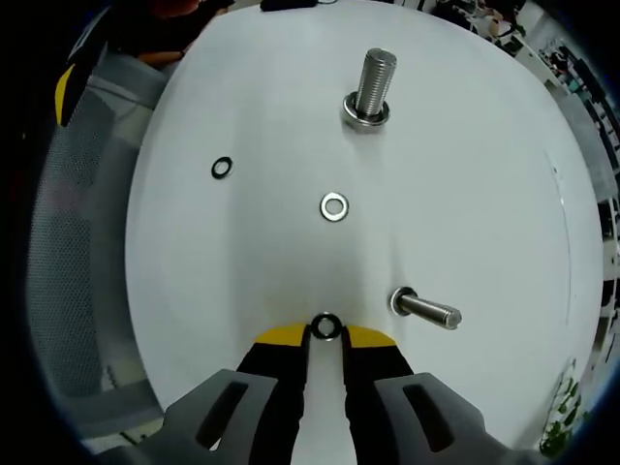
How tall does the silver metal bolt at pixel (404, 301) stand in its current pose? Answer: I'd say 6 centimetres.
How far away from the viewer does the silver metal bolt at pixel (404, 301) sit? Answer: Roughly 11 centimetres from the viewpoint.
